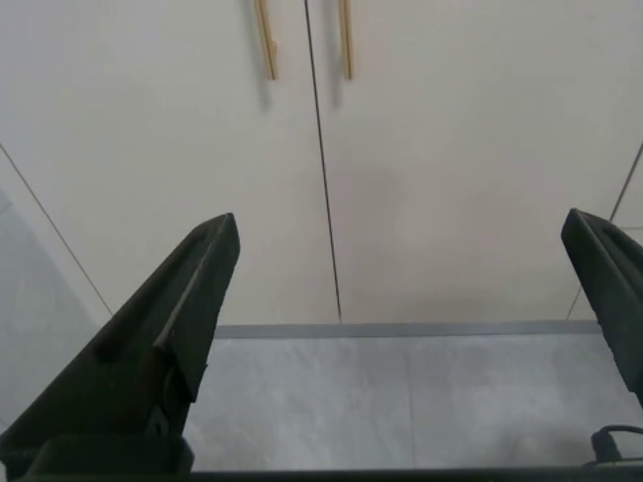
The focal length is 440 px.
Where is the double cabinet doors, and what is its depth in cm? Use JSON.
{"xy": [332, 159], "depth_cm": 55.9}
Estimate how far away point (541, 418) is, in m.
0.767
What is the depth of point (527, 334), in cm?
87.6
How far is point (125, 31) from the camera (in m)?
0.461
